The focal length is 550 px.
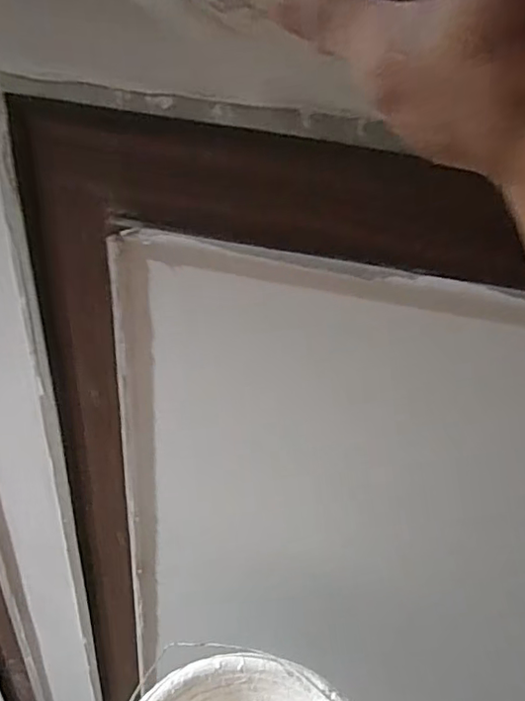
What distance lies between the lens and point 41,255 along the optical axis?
47.9 centimetres

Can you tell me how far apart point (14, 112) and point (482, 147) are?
0.333 meters

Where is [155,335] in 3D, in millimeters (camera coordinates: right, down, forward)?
(-94, -10, 490)

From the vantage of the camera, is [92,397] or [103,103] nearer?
[103,103]

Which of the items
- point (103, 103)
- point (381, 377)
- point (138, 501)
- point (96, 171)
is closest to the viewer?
point (103, 103)

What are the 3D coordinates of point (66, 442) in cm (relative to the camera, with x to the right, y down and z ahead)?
(-20.8, 9.8, 56.9)

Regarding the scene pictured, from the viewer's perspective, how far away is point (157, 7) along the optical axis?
0.329 m

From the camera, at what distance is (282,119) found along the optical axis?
39.2 cm

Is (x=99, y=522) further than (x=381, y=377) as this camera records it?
No

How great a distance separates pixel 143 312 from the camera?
1.577 feet

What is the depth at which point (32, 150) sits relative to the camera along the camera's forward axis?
0.442 metres

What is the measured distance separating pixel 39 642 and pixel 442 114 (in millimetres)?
893

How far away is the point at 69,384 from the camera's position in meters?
0.537

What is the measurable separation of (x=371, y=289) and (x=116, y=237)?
19.7 centimetres

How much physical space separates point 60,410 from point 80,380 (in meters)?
0.041

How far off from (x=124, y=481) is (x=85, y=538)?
0.138 meters

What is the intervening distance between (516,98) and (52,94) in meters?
0.313

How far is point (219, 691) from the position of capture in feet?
1.666

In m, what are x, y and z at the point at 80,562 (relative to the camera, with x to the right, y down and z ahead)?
(-0.236, 0.273, 0.665)

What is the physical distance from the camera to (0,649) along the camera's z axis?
846 millimetres

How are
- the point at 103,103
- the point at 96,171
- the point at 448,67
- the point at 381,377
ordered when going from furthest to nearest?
the point at 381,377 → the point at 96,171 → the point at 103,103 → the point at 448,67

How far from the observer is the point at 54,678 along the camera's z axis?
0.845 meters

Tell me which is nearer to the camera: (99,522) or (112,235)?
(112,235)
